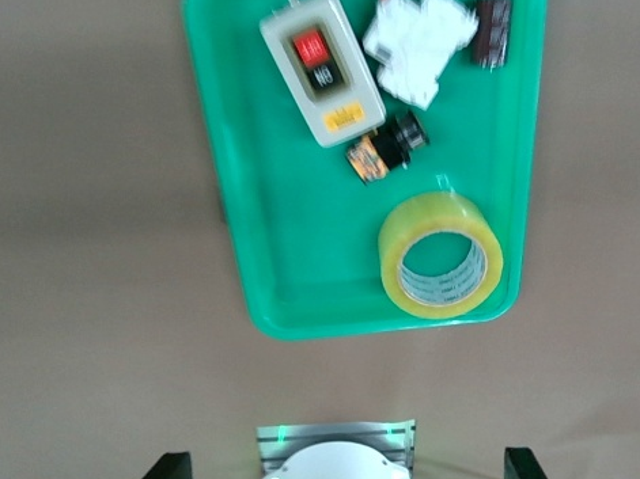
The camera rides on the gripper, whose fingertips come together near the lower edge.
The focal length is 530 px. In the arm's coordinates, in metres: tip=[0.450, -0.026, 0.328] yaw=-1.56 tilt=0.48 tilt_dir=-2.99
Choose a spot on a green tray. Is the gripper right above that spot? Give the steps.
Green tray: at (238, 202)
Going straight down, the gripper lands at: (342, 143)
Error right in the image: about -0.093 m
Error up in the image: about -0.059 m
Image right, in the arm's axes = (cos(yaw), sin(yaw)) = (cos(-1.56), sin(-1.56)) = (0.011, -1.000)
Image up, in the arm's axes = (-sin(yaw), cos(yaw)) = (1.000, 0.011)
Move = error right * image right + error up * image up = -0.093 * (0.011, -1.000) + (-0.059) * (1.000, 0.011) = (-0.060, 0.092) m
Goal = tip + move = (0.450, -0.026) + (-0.060, 0.092) = (0.390, 0.066) m
Distance to move = sqrt((-0.060)^2 + 0.092^2) = 0.110 m
Lined up (within 0.02 m)? 0.110 >= 0.02, so no
